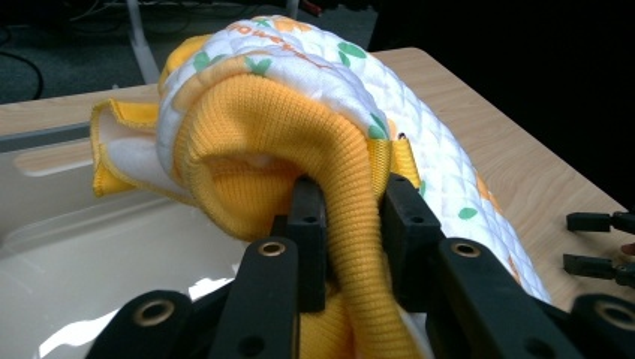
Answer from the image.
Depth reading at the cream tray @ (90, 262)? Around 0.249m.
Is pixel (132, 53) or is pixel (78, 168) the farther one from the camera? Pixel (132, 53) sits farther back.
Pixel (397, 71) is how far from the camera? It's 0.556m away.
Need to know the nearer one: pixel (444, 340) or pixel (553, 223). The closer one is pixel (444, 340).
